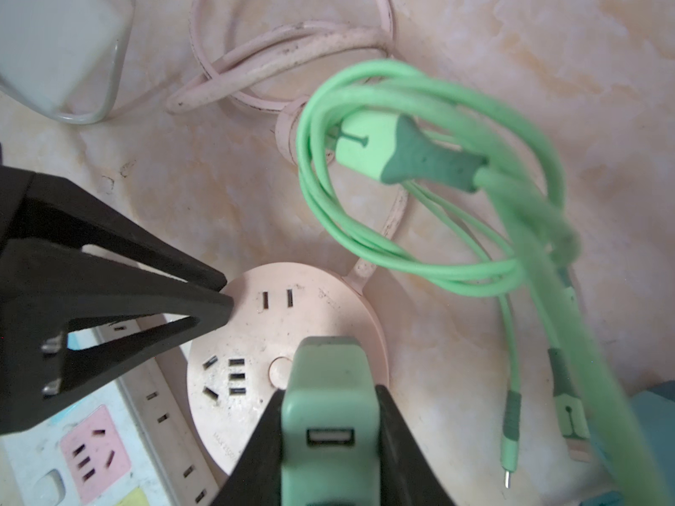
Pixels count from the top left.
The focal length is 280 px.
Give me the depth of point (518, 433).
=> 5.7 in.
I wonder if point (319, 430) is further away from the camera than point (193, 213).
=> No.
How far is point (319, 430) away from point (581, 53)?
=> 8.7 in.
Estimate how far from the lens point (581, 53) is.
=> 6.3 in.
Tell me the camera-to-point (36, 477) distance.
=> 5.9 in.
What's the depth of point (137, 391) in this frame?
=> 6.0 in.
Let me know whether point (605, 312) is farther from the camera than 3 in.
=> Yes.
